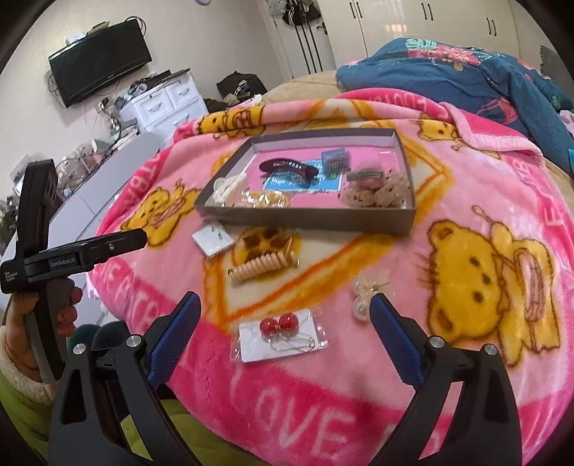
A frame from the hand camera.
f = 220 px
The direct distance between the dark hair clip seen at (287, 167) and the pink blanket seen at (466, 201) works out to 286 mm.
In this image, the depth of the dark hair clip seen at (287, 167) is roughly 353 mm.
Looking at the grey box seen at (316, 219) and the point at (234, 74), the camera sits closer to the grey box seen at (316, 219).
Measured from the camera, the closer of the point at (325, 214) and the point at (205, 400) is the point at (205, 400).
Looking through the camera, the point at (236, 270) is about 234 mm away.
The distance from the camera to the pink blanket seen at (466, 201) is 225 mm.
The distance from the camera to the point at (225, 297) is 232 mm.
